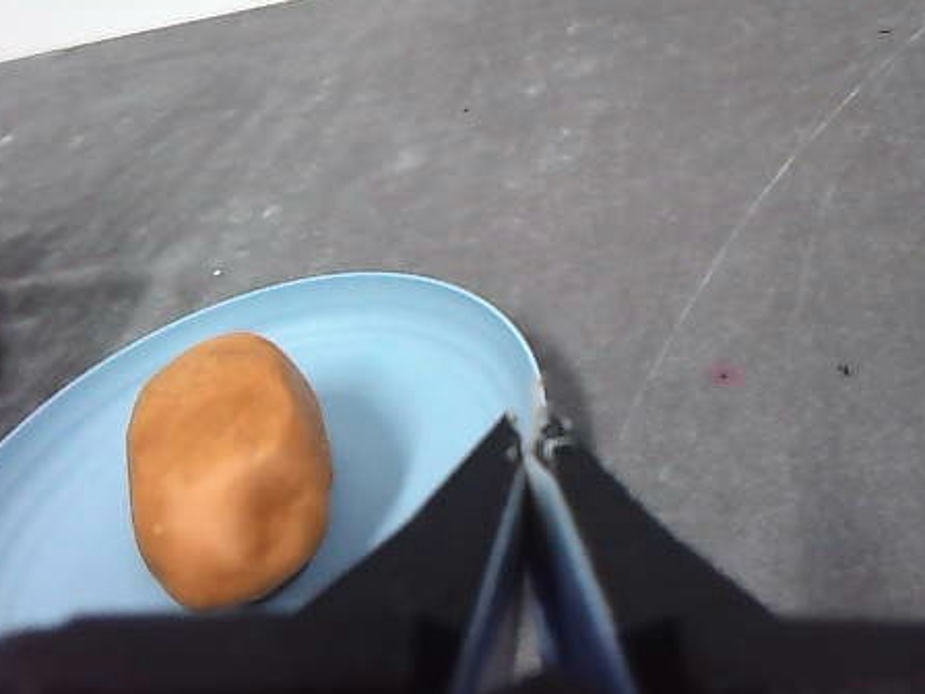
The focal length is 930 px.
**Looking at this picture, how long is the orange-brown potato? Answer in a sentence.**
Along its longest axis, the orange-brown potato measures 0.078 m.

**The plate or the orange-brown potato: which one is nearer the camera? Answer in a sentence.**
Of the plate and the orange-brown potato, the camera is closer to the orange-brown potato.

